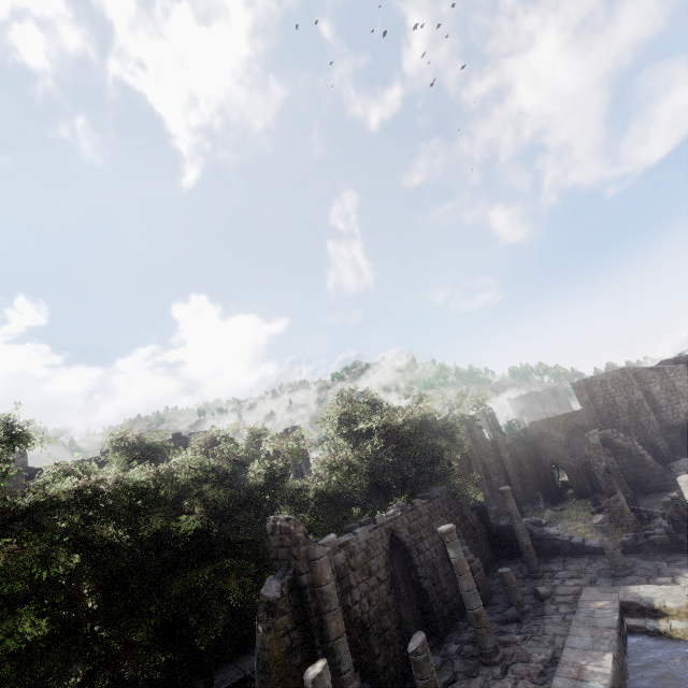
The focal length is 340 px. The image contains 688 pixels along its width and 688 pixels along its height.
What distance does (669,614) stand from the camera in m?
11.1

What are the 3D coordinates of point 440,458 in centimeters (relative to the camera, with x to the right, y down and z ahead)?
(564, 671, 2016)

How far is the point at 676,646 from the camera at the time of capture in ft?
33.2

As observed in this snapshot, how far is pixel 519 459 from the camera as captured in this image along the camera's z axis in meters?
44.8

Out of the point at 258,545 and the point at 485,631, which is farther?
the point at 258,545

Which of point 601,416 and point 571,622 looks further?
point 601,416

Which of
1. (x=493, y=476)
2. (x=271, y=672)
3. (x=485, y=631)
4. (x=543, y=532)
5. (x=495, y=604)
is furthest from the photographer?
(x=493, y=476)

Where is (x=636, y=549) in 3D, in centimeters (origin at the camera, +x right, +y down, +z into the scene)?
(1365, 959, 1603)

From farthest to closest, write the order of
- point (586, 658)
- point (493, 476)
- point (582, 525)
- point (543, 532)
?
1. point (493, 476)
2. point (582, 525)
3. point (543, 532)
4. point (586, 658)

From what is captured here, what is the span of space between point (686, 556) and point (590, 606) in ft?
20.6

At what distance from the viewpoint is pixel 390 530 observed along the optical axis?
13789 millimetres

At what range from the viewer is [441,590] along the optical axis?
14.4 metres

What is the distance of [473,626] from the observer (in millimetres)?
11281

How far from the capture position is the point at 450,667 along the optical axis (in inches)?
445

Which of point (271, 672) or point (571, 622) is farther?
point (571, 622)

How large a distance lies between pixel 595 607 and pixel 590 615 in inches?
24.5

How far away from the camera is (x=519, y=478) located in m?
43.6

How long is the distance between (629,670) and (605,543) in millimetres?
6099

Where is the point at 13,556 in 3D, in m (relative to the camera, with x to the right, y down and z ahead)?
(-6.48, 4.16, 6.75)

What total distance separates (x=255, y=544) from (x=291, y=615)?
6.45 m

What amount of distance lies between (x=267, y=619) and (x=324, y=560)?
2.00 metres

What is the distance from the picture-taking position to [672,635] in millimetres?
10625

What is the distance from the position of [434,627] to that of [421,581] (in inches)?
60.5
